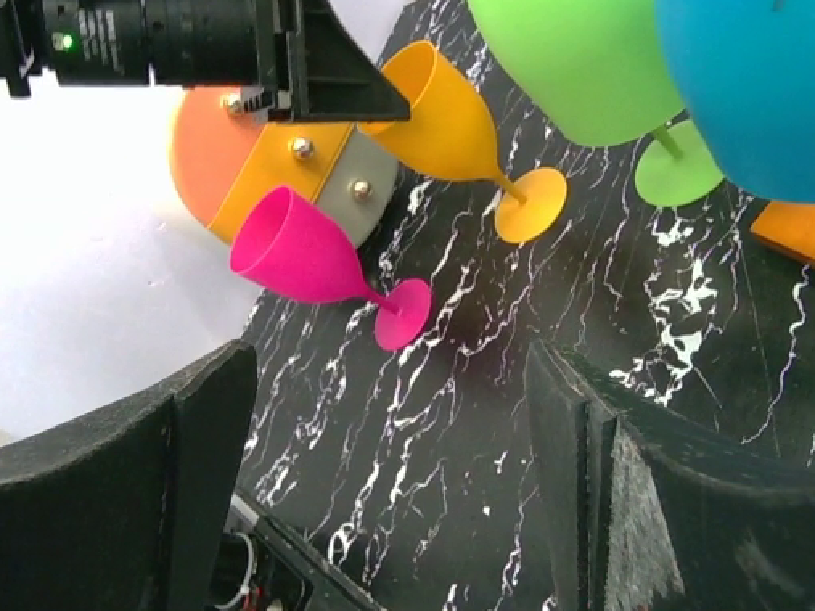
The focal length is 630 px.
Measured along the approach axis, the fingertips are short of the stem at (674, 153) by 27.0 centimetres.
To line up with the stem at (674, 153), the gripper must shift right.
